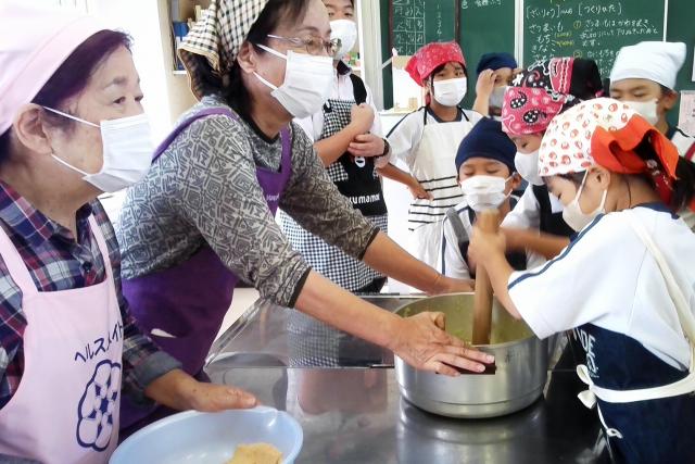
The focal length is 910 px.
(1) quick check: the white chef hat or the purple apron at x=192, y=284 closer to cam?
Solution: The purple apron
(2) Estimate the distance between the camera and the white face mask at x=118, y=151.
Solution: 1.41 metres
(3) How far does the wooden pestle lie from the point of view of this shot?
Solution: 1.60 metres
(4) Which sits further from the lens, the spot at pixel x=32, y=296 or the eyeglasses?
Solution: The eyeglasses
